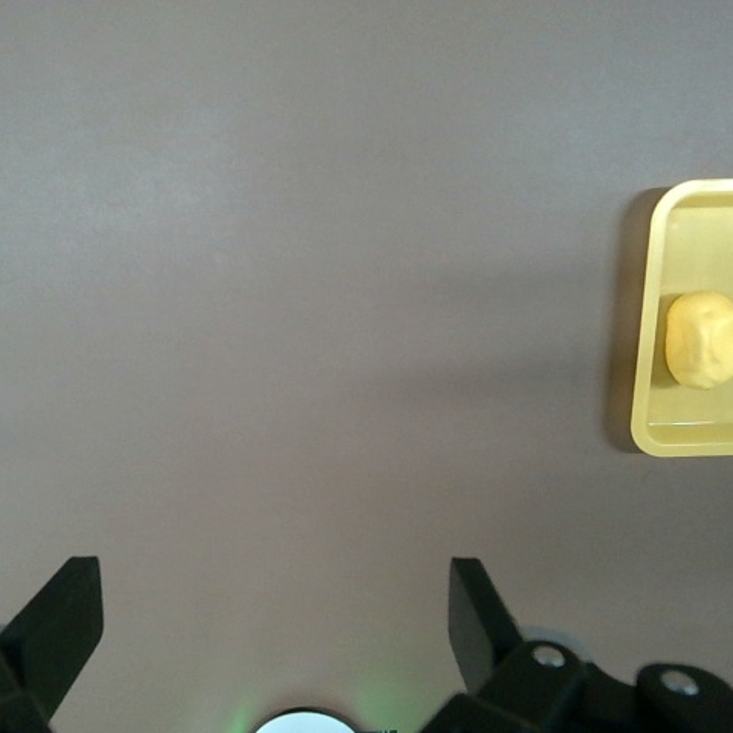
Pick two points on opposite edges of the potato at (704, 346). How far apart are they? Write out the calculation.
Physical size: about 8.9 cm
Endpoints: (704, 292), (704, 388)
Size in pixels = 388 - 292 = 96 px
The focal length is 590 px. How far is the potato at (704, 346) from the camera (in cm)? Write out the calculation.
Depth = focal length * physical size / size in pixels = 590 * 8.9 / 96 = 54.7 cm
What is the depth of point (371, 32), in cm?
51.2
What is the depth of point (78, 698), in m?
0.677
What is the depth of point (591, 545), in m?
0.623
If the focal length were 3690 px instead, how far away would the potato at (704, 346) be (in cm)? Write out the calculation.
Depth = focal length * physical size / size in pixels = 3690 * 8.9 / 96 = 342.1 cm
